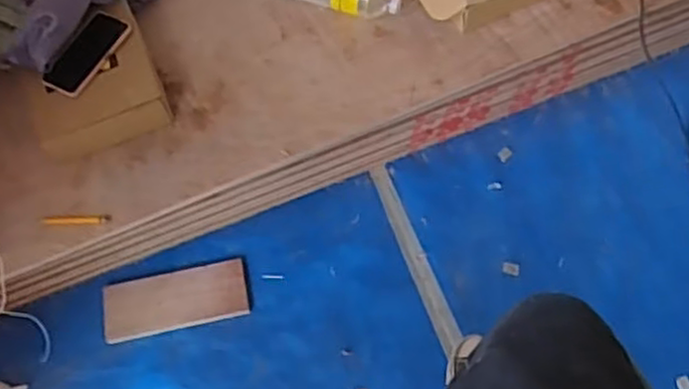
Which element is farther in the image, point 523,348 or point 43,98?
point 43,98

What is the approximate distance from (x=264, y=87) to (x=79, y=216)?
365 millimetres

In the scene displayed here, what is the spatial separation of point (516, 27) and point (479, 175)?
0.966 ft

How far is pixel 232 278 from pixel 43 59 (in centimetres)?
49.0

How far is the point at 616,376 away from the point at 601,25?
2.920ft

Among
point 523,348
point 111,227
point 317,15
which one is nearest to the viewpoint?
point 523,348

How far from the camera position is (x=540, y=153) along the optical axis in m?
1.385

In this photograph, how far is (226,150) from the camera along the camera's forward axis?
118.2 centimetres

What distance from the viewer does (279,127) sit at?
1.199 metres

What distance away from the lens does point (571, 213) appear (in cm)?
133.1

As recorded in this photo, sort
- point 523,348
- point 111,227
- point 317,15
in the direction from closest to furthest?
point 523,348 → point 111,227 → point 317,15

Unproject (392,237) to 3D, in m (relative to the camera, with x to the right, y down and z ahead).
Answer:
(0.090, 0.079, 1.339)

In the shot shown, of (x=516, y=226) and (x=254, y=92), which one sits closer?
(x=254, y=92)

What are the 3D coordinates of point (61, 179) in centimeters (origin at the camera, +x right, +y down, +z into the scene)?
(-45.4, -2.4, 116.3)

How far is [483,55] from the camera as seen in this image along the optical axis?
4.088 ft

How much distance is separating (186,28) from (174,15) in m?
0.040

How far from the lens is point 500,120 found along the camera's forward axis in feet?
4.746

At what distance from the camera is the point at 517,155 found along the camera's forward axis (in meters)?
1.395

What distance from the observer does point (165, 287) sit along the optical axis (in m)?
1.309

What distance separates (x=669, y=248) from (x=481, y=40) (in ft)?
1.646

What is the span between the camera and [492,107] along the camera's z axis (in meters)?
1.414

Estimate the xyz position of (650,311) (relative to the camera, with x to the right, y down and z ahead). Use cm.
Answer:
(52.8, 20.2, 124.5)

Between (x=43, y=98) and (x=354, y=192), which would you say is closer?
(x=43, y=98)
